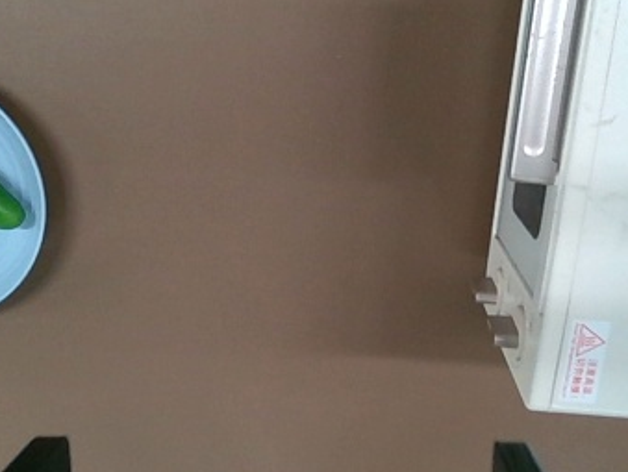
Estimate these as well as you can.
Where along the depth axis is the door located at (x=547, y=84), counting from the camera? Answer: 396 millimetres.
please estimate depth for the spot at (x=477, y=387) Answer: 670 millimetres.
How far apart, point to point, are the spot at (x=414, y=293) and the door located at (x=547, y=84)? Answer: 285 millimetres.
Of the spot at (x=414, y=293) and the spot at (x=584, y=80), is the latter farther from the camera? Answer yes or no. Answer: No.
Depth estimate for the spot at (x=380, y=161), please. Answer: 605 millimetres.
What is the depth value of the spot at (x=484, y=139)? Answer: 596 millimetres.
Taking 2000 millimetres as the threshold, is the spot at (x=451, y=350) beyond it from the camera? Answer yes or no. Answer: No.
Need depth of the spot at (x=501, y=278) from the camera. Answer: 543 millimetres.
